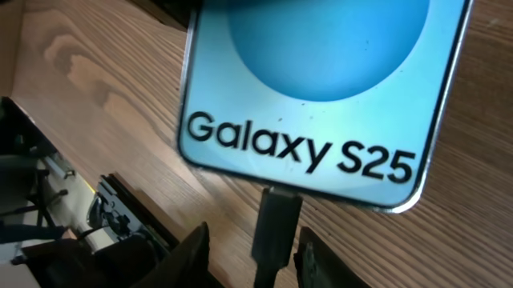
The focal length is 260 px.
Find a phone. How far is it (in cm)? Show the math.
Pixel: (321, 80)
Opposite edges: (186, 47), (443, 109)
Span in pixels = √((443 - 186)² + (109 - 47)²) = 264 px
Real span ≈ 7.1 cm
Depth = focal length · real span / span in pixels = 260 · 7.1 / 264 = 7.0 cm
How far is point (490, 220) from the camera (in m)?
0.195
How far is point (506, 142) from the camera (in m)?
0.187
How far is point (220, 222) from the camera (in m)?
0.321
